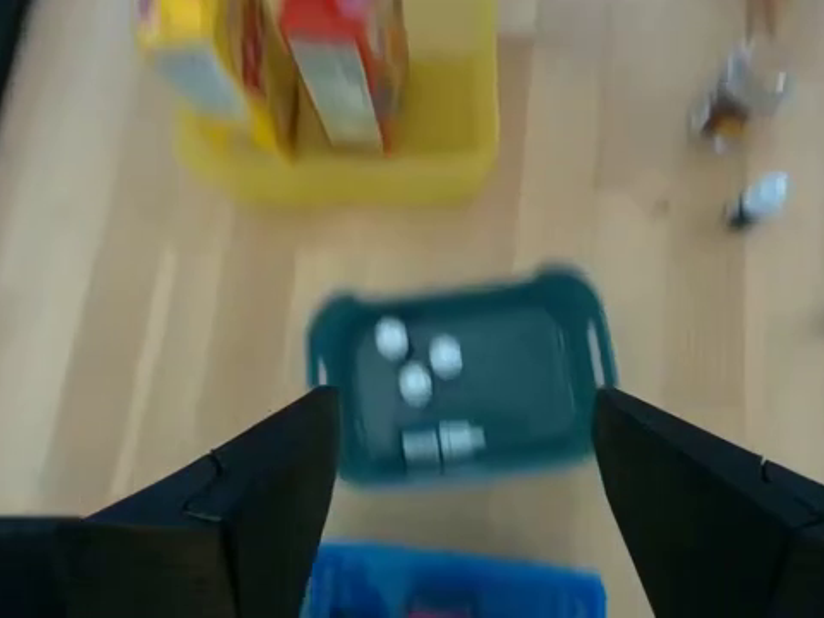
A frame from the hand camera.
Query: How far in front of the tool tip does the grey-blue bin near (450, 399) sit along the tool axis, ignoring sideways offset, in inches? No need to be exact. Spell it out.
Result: Eight inches.
